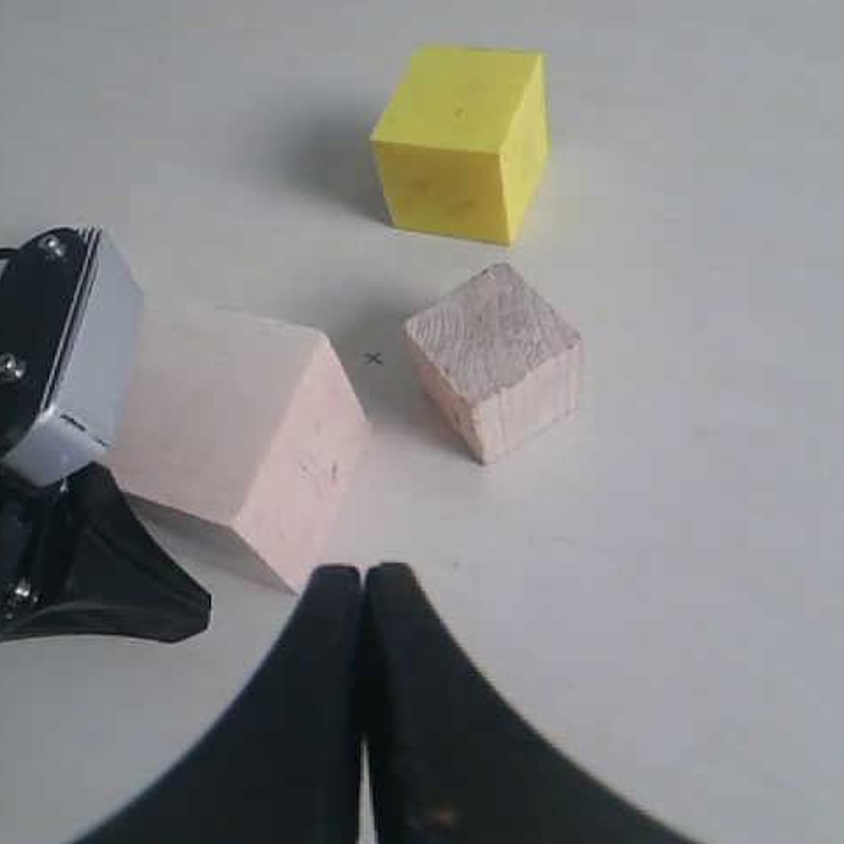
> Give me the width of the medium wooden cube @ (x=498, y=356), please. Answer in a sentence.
The physical width of the medium wooden cube @ (x=498, y=356) comes out to 5.9 cm.
